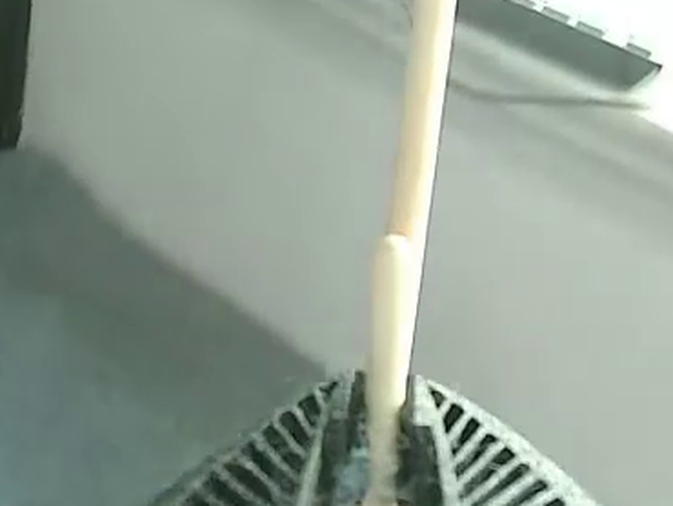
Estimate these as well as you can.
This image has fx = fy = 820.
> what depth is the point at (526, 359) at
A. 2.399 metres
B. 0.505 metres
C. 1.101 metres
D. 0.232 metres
B
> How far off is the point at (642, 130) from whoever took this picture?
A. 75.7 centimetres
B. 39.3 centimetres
B
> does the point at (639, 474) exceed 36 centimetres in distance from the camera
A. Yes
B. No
A
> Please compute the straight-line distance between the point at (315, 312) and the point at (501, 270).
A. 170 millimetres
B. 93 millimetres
A
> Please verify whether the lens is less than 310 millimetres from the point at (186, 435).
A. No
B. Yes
A
